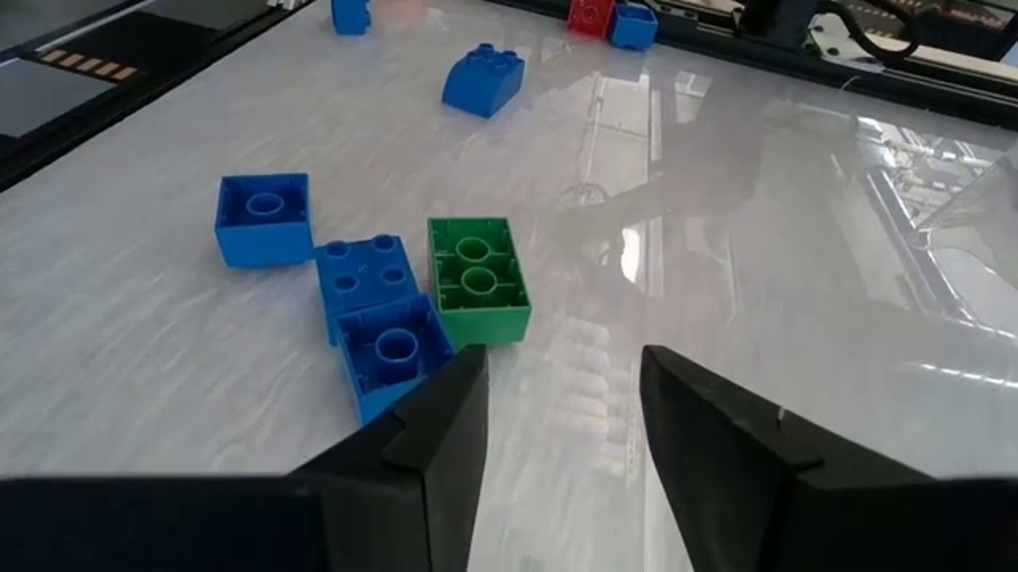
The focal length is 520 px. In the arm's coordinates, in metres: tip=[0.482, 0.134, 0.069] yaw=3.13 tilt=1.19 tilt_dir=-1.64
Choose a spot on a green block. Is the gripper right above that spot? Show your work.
Green block: pixel (476, 278)
Going straight down, the gripper lands at: (508, 506)
Error right in the picture ~ -0.016 m
Error up in the picture ~ 0.069 m
Picture right, in the arm's axes = (cos(yaw), sin(yaw)) = (cos(3.13), sin(3.13)) = (-1.000, 0.012)
Picture up, in the arm's axes = (-sin(yaw), cos(yaw)) = (-0.012, -1.000)
Move = error right * picture right + error up * picture up = -0.016 * (-1.000, 0.012) + 0.069 * (-0.012, -1.000) = (0.015, -0.069) m
Target = tip + move = (0.482, 0.134) + (0.015, -0.069) = (0.497, 0.065) m
Distance to move = sqrt(0.015**2 + (-0.069)**2) = 0.071 m
Lined up (within 0.02 m)? 0.071 >= 0.02, so no
